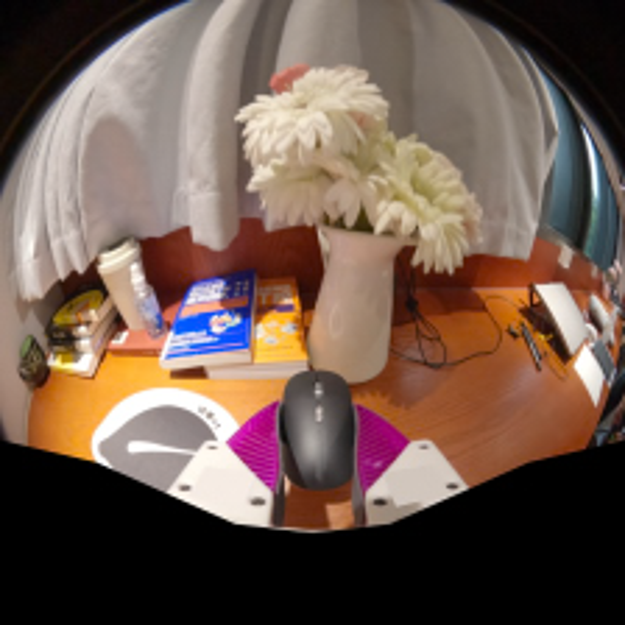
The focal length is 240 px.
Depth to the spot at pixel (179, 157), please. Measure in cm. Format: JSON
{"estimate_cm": 30.2}
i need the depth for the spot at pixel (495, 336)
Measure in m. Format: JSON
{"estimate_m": 0.424}
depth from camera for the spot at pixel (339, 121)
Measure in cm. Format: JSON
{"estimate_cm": 11.5}
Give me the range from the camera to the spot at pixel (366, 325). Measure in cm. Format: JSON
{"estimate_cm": 29.3}
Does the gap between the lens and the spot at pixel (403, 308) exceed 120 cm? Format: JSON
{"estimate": false}
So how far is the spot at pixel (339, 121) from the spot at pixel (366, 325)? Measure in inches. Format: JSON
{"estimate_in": 9.0}
